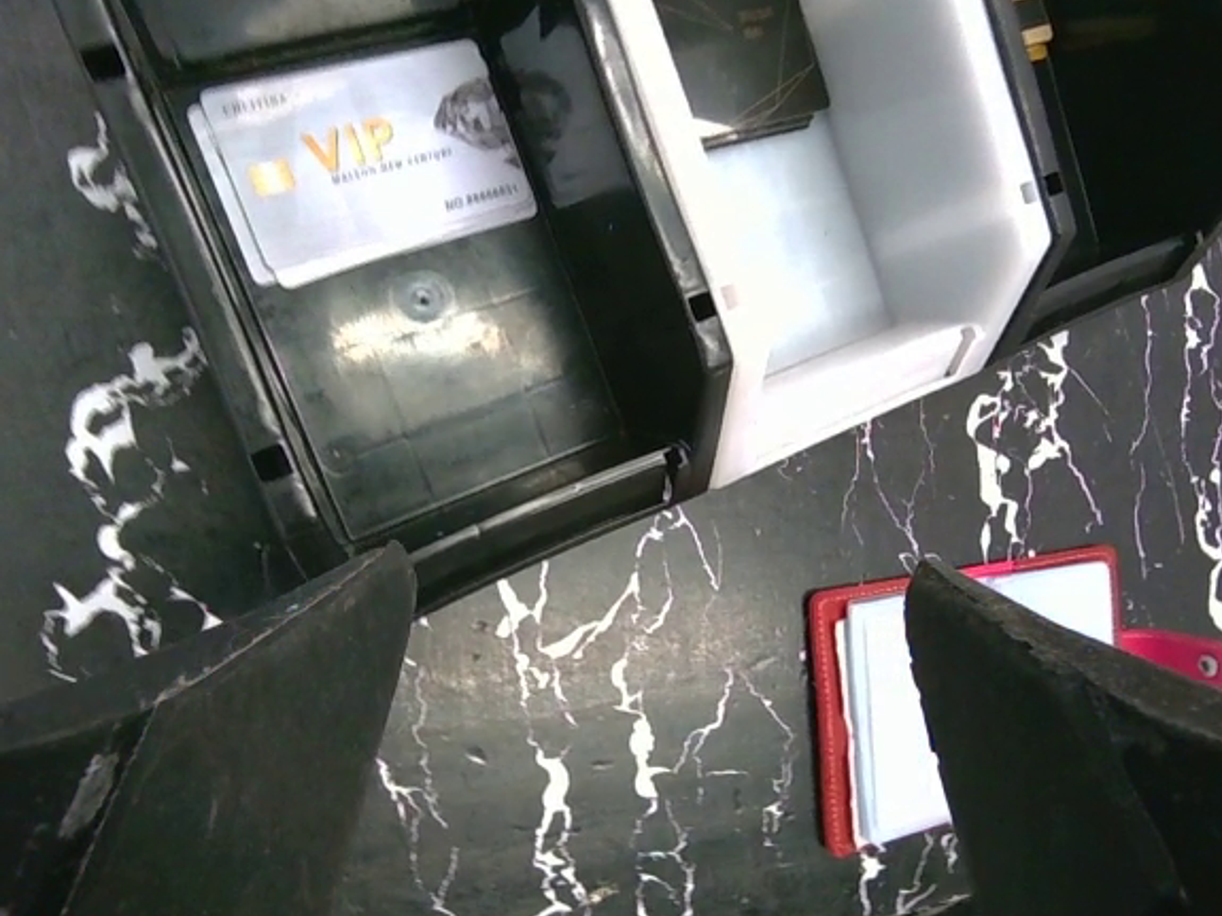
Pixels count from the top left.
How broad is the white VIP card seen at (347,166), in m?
0.058 meters
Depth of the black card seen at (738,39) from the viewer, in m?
0.300 meters
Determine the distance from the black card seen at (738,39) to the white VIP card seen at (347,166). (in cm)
14.7 centimeters
